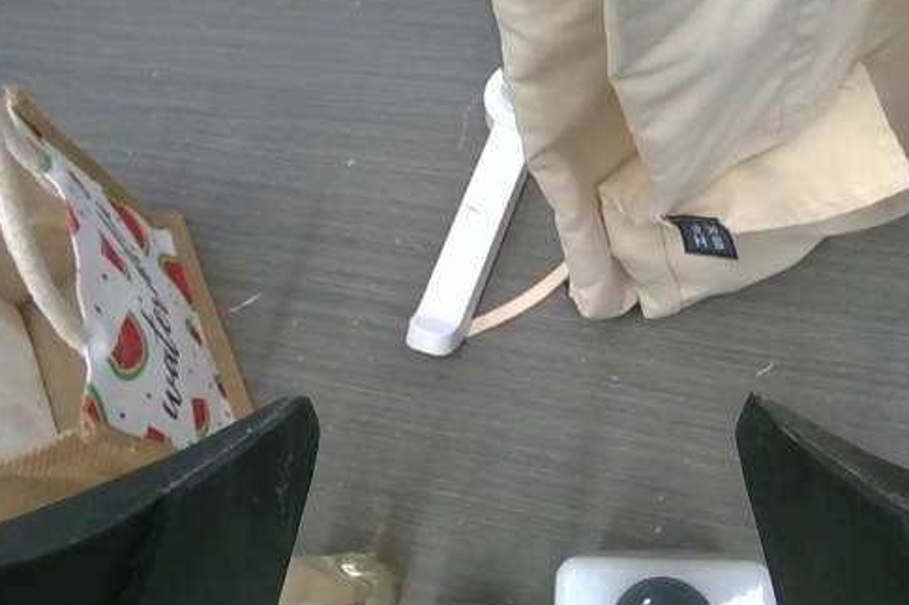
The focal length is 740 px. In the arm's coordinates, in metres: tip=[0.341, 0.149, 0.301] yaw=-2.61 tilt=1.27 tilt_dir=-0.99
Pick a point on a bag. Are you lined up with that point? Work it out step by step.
Bag: pixel (89, 358)
Where the gripper would land if it went straight down: (613, 551)
Error right in the image ~ -0.223 m
Error up in the image ~ 0.072 m
Image right, in the arm's axes = (cos(yaw), sin(yaw)) = (cos(-2.61), sin(-2.61)) = (-0.862, -0.507)
Image up, in the arm's axes = (-sin(yaw), cos(yaw)) = (0.507, -0.862)
Move = error right * image right + error up * image up = -0.223 * (-0.862, -0.507) + 0.072 * (0.507, -0.862) = (0.229, 0.051) m
Goal = tip + move = (0.341, 0.149) + (0.229, 0.051) = (0.570, 0.200) m
Length of the move = sqrt(0.229**2 + 0.051**2) = 0.235 m
Lined up (within 0.02 m)? 0.235 >= 0.02, so no
